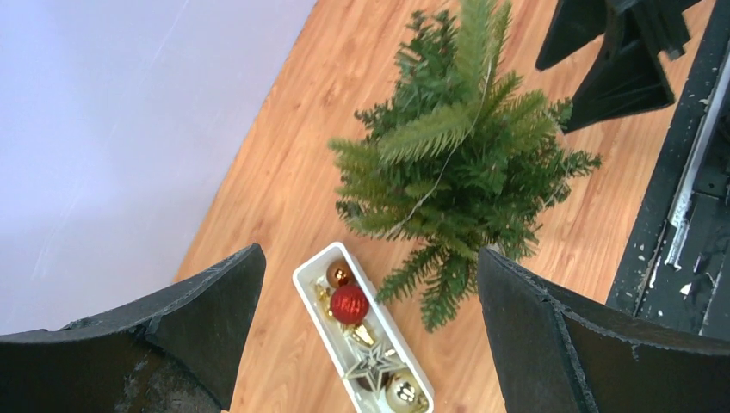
Input: Hey, quick one: is the tree or the white tray seen at [345, 359] farther from the gripper's fingertips?
Options: the white tray | the tree
Output: the white tray
Input: Determine whether the red glitter ball lies to the right or left of the gripper in image coordinates.
Options: left | right
Output: left
Input: To reach the tree, which is stationary, would the red glitter ball move closer to the camera or farther from the camera?
Options: closer | farther
Output: closer
Input: Considering only the image's vertical axis, to reach the red glitter ball, which way does the tree need to move?
Options: down | up
Output: down
